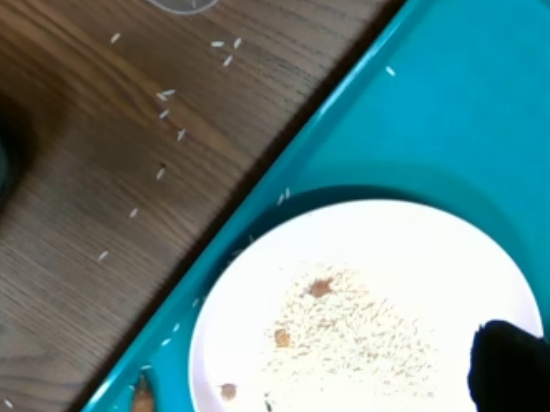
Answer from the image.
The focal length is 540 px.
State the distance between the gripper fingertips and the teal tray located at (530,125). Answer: around 0.250 m
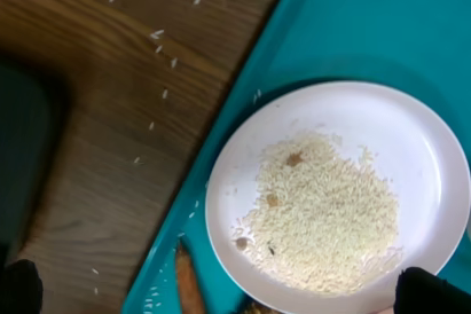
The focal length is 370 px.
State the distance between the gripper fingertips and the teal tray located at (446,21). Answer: around 0.242 m
